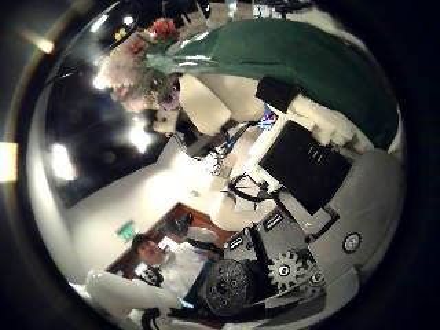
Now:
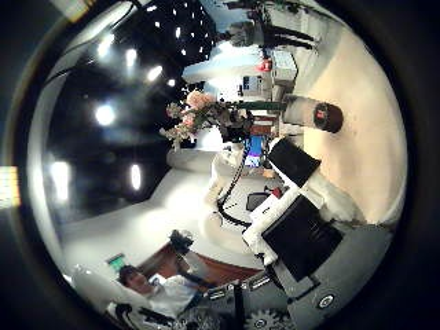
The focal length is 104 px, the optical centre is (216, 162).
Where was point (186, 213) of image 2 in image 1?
[193, 173]
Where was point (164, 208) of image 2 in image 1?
[171, 169]
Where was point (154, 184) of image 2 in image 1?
[160, 147]
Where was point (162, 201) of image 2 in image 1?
[169, 162]
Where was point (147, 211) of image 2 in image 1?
[155, 173]
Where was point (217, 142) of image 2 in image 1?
hidden
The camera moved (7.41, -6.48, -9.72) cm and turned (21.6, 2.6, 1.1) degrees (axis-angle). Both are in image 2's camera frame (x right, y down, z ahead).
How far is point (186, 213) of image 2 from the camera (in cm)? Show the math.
Match in image 1: (193, 173)
Lens distortion: too large to triangulate
Depth by eye ≈ 219.0 cm
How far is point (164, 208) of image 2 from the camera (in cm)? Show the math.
Match in image 1: (171, 169)
Lens distortion: too large to triangulate
Depth by eye ≈ 234.8 cm
